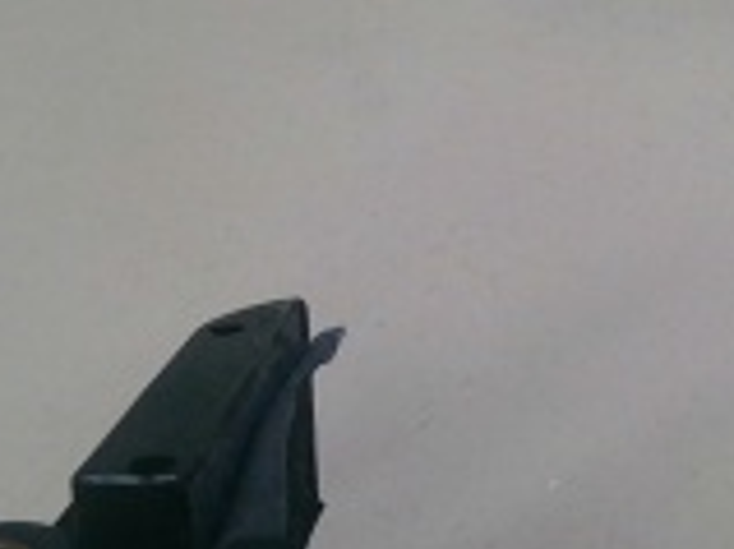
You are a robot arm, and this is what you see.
Operator: The spot at pixel (597, 408) and the spot at pixel (565, 140): which one is nearer to the camera?
Robot: spot at pixel (597, 408)
Operator: Where along the depth axis is the spot at pixel (256, 537), counting from the camera (millimetres)?
Robot: 82
Operator: What distance separates the bare tray at pixel (205, 71) from the camera (millimetres)?
Robot: 236
